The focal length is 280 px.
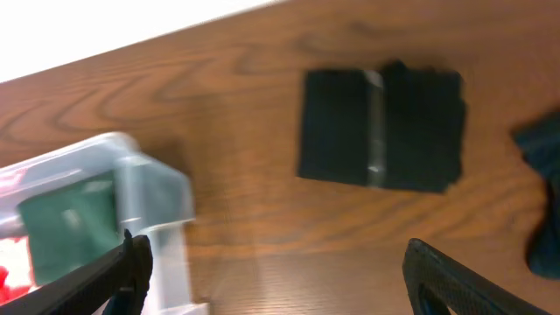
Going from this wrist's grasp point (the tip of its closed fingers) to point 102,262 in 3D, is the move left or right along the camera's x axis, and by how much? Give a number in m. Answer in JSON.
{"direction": "left", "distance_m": 0.045}

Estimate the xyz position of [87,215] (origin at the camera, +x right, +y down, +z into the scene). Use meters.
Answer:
(-0.211, 0.066, 0.313)

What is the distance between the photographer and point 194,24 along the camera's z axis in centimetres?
43.6

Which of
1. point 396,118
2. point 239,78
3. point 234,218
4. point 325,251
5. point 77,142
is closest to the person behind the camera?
point 396,118

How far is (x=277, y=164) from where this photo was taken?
1.183 feet

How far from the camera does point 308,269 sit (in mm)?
327

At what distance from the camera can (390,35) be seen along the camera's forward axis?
14.06 inches

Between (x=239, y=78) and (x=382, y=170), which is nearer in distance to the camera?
(x=382, y=170)

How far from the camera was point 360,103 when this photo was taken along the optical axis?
30.4 cm

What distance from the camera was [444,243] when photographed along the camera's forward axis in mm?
298

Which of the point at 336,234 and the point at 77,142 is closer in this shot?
the point at 336,234

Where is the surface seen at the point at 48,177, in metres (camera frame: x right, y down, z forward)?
(-0.248, 0.023, 0.304)

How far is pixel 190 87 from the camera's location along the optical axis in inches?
16.41

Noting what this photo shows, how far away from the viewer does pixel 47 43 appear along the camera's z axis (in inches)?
16.92

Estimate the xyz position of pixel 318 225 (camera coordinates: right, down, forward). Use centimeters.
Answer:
(4.8, 8.1, 33.4)

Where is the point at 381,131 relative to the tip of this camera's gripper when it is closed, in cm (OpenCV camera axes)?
(10.9, -6.1, 20.2)

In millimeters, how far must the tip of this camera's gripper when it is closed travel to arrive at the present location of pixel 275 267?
261

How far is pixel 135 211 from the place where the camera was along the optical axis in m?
0.294

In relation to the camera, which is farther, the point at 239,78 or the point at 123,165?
the point at 239,78

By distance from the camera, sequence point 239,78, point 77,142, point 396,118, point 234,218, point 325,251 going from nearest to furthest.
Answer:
point 396,118, point 325,251, point 234,218, point 239,78, point 77,142

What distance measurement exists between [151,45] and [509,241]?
53.5 cm

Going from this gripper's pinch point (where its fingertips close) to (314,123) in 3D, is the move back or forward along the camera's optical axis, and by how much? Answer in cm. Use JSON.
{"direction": "forward", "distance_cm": 22.3}

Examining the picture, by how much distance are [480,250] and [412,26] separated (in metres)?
0.270

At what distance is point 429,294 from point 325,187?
0.851ft

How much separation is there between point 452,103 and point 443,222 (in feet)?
0.411

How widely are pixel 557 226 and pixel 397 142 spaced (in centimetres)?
17.1

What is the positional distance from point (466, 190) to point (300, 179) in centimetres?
18.1
